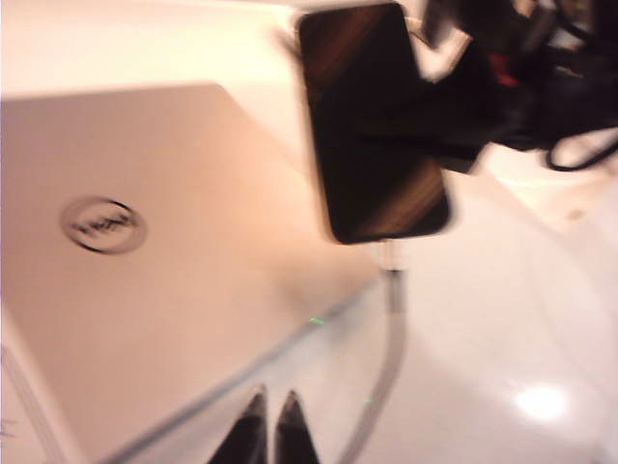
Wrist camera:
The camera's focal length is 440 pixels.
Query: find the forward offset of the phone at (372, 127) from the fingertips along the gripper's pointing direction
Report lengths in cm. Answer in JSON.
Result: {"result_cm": 19.2}
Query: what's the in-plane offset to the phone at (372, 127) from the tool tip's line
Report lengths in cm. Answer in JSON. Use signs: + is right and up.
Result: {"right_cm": 4.0, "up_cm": 0.9}
